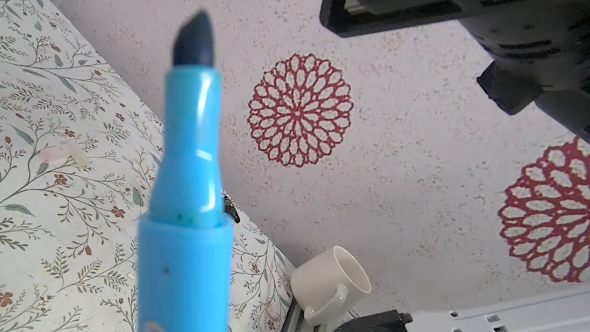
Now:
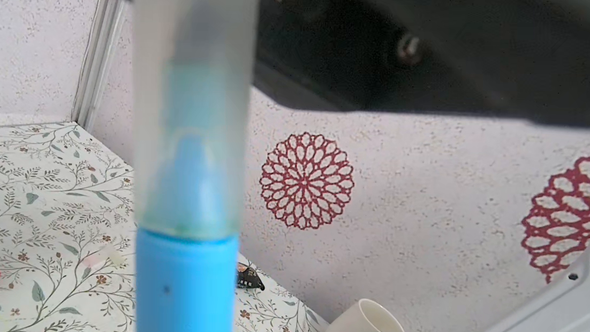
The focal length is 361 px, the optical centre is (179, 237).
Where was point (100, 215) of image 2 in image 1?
[63, 105]
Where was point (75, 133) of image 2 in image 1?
[38, 0]
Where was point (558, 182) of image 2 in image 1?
[552, 154]
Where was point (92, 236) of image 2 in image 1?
[53, 127]
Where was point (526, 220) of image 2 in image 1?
[509, 189]
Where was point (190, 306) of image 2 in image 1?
moved
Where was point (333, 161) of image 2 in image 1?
[334, 93]
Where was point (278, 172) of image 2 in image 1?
[272, 96]
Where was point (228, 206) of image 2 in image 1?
moved
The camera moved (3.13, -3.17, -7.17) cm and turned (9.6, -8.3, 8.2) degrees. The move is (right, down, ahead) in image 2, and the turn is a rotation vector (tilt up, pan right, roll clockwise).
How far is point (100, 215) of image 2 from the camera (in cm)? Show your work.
Match in image 1: (63, 105)
Lens distortion: small, but non-square pixels can throw off triangulation
Depth by eye ≈ 61.8 cm
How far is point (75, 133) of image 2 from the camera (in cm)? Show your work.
Match in image 1: (38, 0)
Lens distortion: small, but non-square pixels can throw off triangulation
Depth by eye ≈ 80.7 cm
